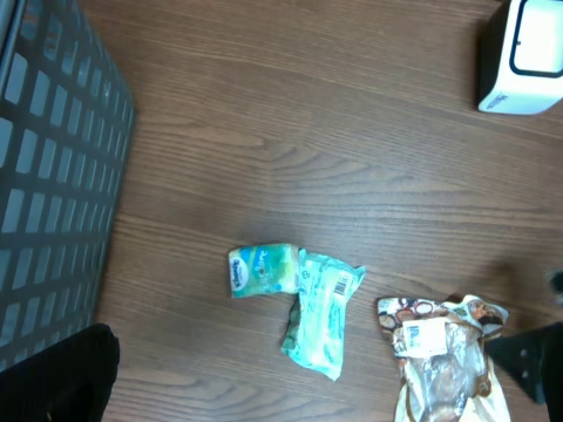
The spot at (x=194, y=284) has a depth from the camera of 0.447 meters.
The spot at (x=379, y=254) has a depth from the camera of 0.449 meters.
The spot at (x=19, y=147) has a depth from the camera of 0.249 meters.
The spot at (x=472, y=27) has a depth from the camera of 0.468 meters.
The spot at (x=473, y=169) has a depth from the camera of 0.455 meters.
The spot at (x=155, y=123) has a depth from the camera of 0.458 meters.
